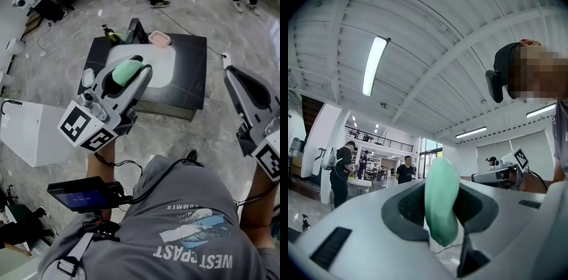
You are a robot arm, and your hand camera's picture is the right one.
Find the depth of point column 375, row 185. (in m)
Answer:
3.32m
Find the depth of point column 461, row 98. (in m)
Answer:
1.74m
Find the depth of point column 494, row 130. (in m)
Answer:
2.95m
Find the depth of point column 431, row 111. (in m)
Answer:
2.31m
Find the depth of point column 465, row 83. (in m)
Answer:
1.35m
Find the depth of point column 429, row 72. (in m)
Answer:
1.14m
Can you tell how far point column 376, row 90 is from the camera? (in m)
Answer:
1.67m
